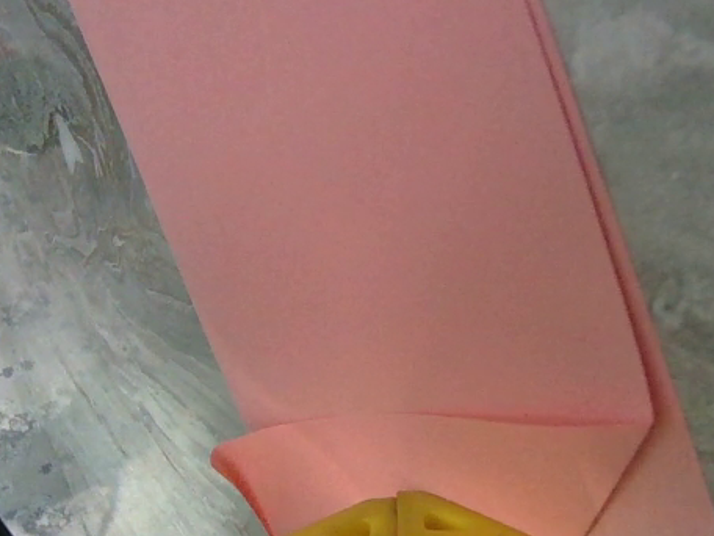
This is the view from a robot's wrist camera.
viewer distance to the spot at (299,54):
8.1 centimetres
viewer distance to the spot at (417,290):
7.6 centimetres
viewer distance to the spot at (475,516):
7.9 centimetres
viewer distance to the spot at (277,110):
8.9 centimetres
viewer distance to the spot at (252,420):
13.8 centimetres
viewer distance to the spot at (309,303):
10.0 centimetres
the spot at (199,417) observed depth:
17.4 centimetres
